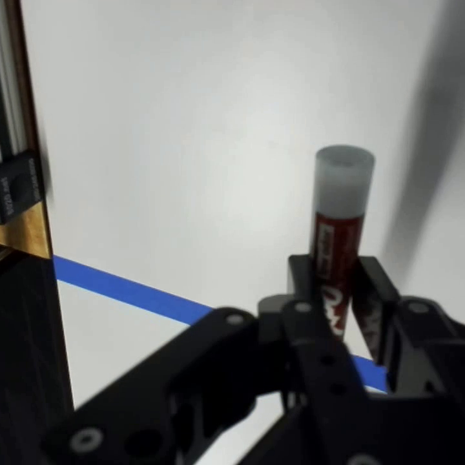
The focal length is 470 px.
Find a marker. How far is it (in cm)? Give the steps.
Pixel: (340, 235)
Opposite edges: (311, 237), (359, 243)
Apparent size = √((359 − 311)² + (243 − 237)²) = 48 px
Actual size ≈ 1.6 cm
Distance = focal length × actual size / apparent size = 470 × 1.6 / 48 = 15.7 cm
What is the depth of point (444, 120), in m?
0.219
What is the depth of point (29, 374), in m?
1.906
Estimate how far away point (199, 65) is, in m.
0.242
